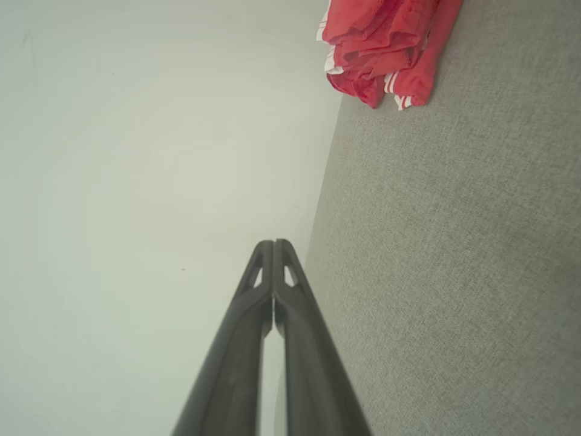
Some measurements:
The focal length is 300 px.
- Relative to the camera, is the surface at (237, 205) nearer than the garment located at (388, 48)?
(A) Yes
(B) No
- (B)
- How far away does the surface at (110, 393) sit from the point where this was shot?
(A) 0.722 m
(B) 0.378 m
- (A)
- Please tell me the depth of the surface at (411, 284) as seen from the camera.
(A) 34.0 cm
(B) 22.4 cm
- (B)
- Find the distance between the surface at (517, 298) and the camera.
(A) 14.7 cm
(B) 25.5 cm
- (A)
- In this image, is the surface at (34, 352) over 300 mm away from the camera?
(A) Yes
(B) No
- (A)
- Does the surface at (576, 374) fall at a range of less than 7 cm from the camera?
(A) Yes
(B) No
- (B)
